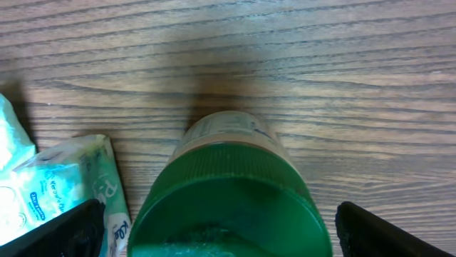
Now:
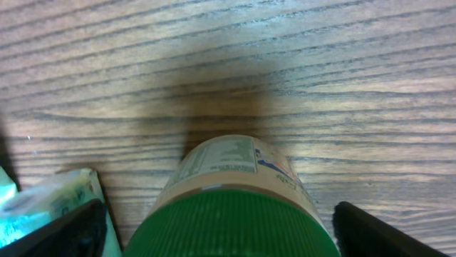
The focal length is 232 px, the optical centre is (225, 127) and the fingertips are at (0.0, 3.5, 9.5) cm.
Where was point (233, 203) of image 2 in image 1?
[238, 151]
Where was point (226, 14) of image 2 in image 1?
[233, 7]
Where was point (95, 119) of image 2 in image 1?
[111, 91]
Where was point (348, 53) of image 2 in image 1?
[332, 48]
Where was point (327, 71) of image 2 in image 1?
[314, 63]
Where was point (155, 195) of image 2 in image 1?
[160, 160]
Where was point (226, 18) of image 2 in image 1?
[232, 10]
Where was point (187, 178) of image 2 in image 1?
[199, 137]
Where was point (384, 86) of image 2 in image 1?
[359, 78]
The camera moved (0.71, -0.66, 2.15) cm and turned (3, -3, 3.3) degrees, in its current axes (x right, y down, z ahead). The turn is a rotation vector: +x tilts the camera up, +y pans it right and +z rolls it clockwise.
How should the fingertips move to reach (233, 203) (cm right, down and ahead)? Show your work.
Match in image 1: (238, 151)
Lens distortion: small
Without the rotation = (238, 151) rotated by (-3, 3, -3.3) degrees = (252, 162)
Shift in y = 162 - 203 = -41 px
Pixels from centre = 162 - 127 = 35 px
Depth = (focal length * move down - pixels from centre * move ahead) / shift = (232 * (-0.66) - 35 * 2.15) / (-41) = (-153.12 - 75.25) / (-41) = -228.37 / (-41) = 5.6 cm
Right of the camera = (x - centre x) * depth / focal length = (233 - 225) * 5.6 / 232 = 0.2 cm
Down from the camera = (y - centre y) * depth / focal length = (203 - 127) * 5.6 / 232 = 1.8 cm
Offset = (right, down, depth) - fingertips = (0.2, 1.8, 5.6) - (0.0, 3.5, 9.5) = (0.2, -1.7, -3.9) cm
Between the fingers? no
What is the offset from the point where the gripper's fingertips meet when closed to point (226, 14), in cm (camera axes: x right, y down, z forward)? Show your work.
Match in image 1: (233, 7)
Lens distortion: small
Without the rotation = (233, 7) rotated by (-3, 3, -3.3) degrees = (238, 21)
Shift in x = 238 - 226 = 12 px
Pixels from centre = 238 - 225 = 13 px
Depth = (focal length * move right - pixels from centre * move ahead) / shift = (232 * 0.71 - 13 * 2.15) / 12 = (164.72 - 27.95) / 12 = 136.77 / 12 = 11.4 cm
Right of the camera = (x - centre x) * depth / focal length = (226 - 225) * 11.4 / 232 = 0.0 cm
Down from the camera = (y - centre y) * depth / focal length = (14 - 127) * 11.4 / 232 = -5.6 cm
Offset = (right, down, depth) - fingertips = (0.0, -5.6, 11.4) - (0.0, 3.5, 9.5) = (0.0, -9.1, 1.9) cm
Between the fingers? no
